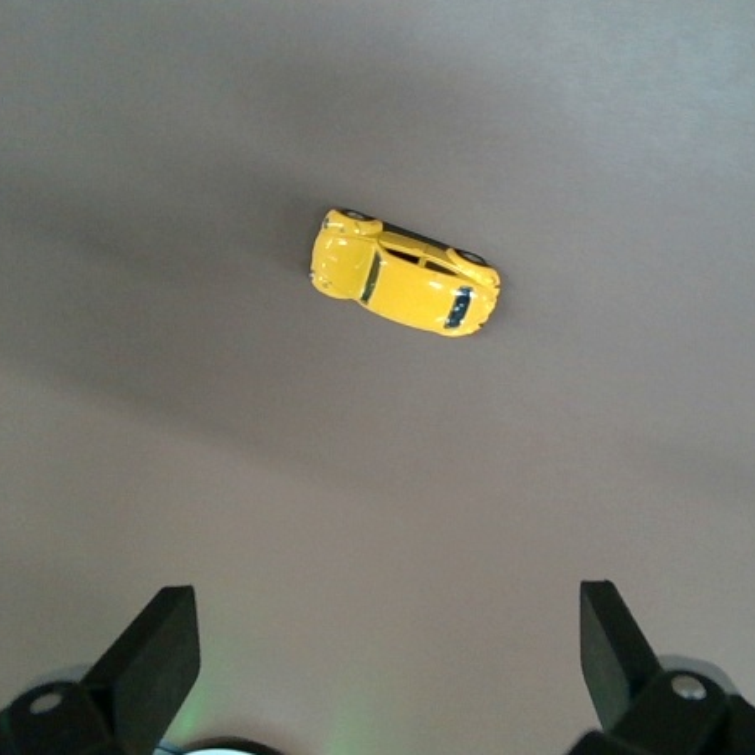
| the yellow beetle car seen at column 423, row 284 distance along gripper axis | 18.4 cm |
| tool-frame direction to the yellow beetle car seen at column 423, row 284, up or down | up |
